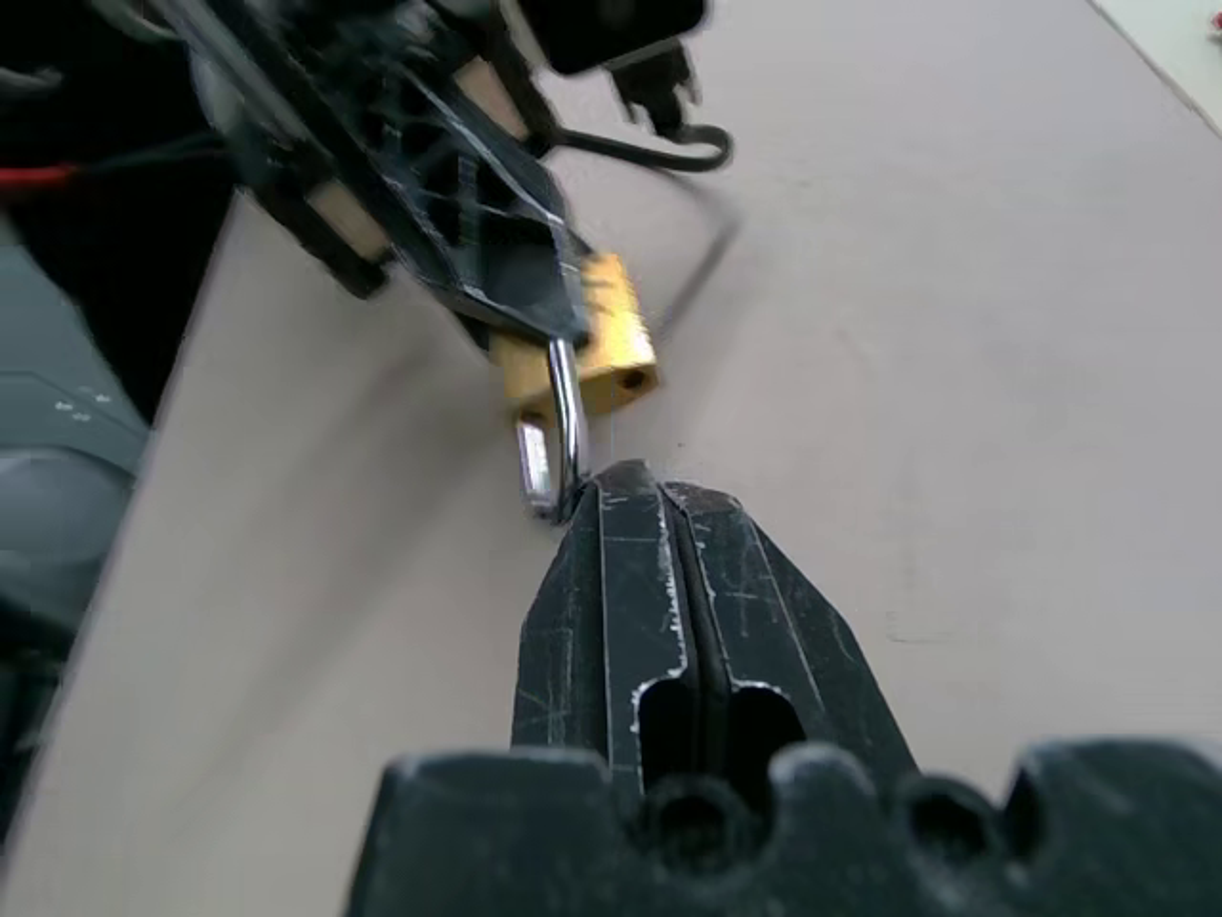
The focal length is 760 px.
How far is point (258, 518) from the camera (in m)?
0.213
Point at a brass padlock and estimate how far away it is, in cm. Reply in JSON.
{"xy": [554, 383], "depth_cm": 10.4}
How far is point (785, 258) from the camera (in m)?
0.245
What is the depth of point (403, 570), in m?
0.202
